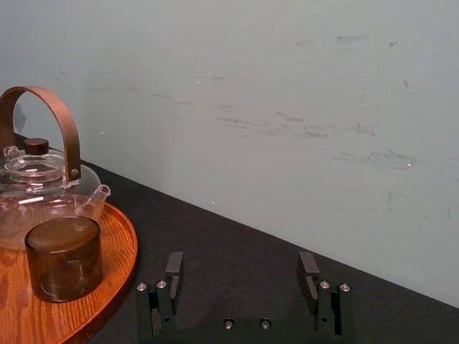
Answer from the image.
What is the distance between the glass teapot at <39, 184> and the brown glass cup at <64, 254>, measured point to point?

About 11.3 cm apart.

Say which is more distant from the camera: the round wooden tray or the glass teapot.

The farther one is the glass teapot.

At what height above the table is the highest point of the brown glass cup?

It reaches 6.2 cm.

